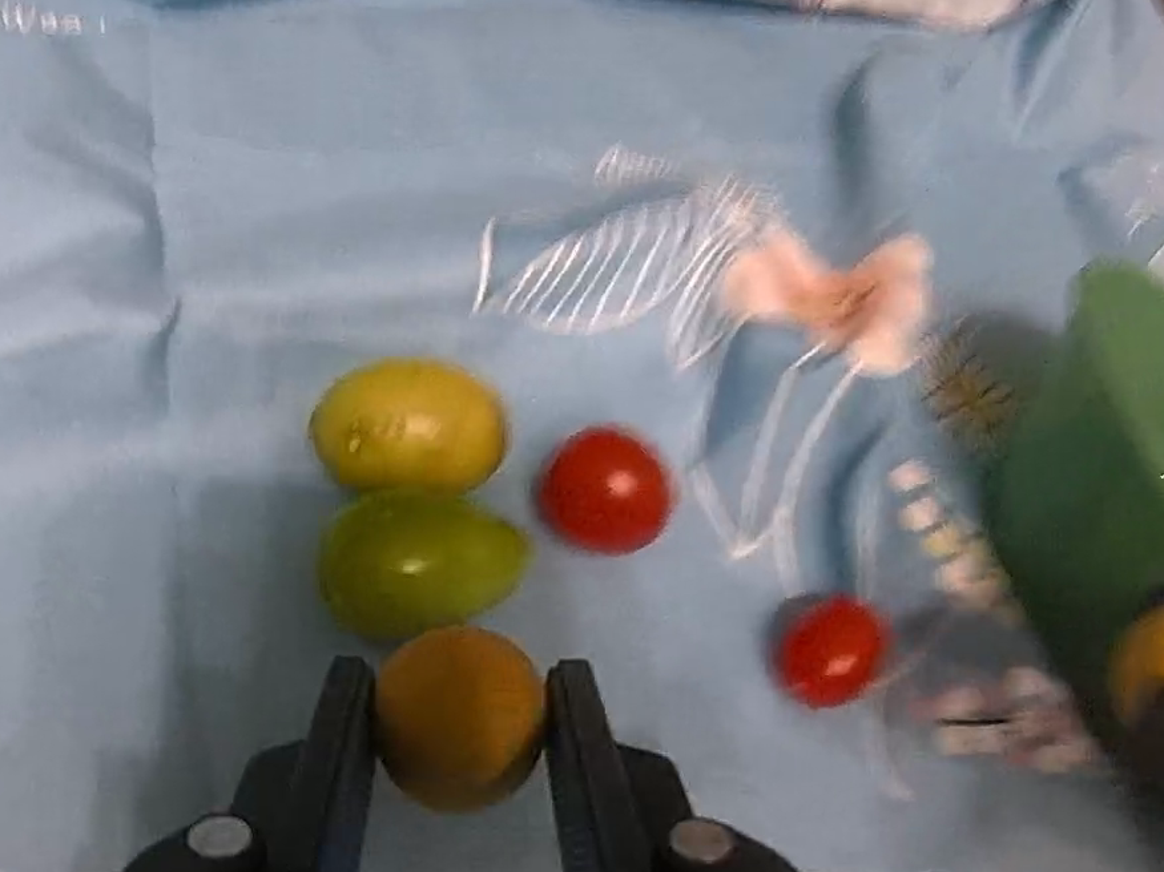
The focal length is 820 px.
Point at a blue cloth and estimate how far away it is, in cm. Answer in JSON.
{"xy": [3, 278], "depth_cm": 18.8}
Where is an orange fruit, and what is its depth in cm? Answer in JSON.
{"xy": [456, 721], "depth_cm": 10.7}
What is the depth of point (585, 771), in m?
0.092
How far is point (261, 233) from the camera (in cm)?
23.0
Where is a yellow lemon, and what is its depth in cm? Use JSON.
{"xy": [406, 422], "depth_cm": 18.4}
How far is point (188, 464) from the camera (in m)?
0.196
